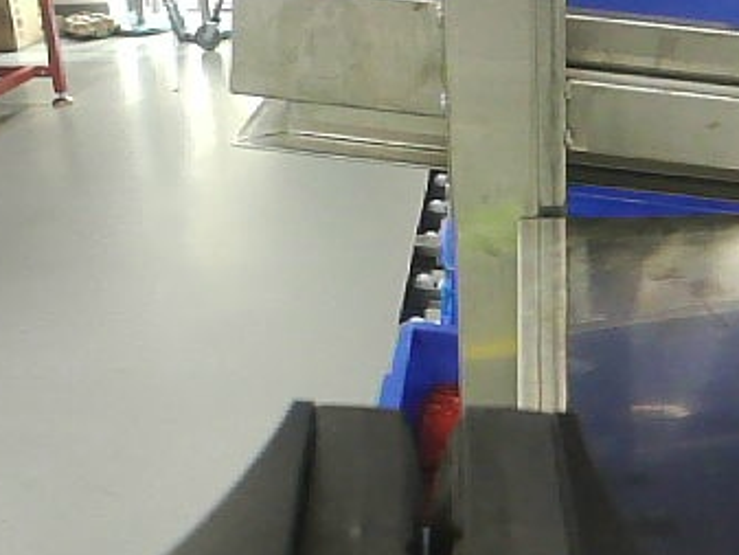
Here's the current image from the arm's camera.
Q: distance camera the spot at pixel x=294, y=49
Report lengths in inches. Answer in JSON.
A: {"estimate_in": 24.0}
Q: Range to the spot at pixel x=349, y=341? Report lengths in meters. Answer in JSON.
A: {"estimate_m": 2.367}
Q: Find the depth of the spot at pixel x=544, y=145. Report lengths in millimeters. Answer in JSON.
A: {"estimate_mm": 580}
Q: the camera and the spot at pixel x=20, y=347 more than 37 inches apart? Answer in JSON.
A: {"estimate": true}
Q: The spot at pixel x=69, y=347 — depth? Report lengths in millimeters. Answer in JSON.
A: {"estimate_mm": 2299}
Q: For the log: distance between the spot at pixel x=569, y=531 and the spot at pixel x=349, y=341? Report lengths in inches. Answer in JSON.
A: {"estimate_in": 89.7}
